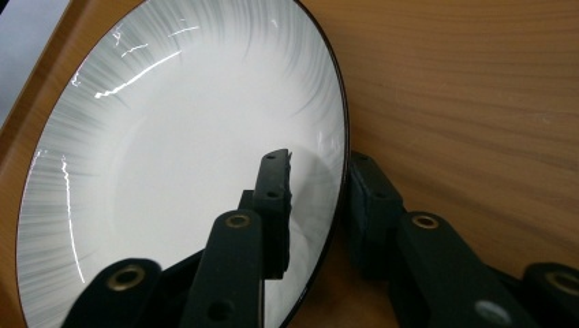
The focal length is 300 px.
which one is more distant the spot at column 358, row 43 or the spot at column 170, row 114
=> the spot at column 170, row 114
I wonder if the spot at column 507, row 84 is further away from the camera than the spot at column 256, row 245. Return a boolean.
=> true
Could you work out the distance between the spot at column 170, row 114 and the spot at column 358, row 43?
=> approx. 10.6 centimeters
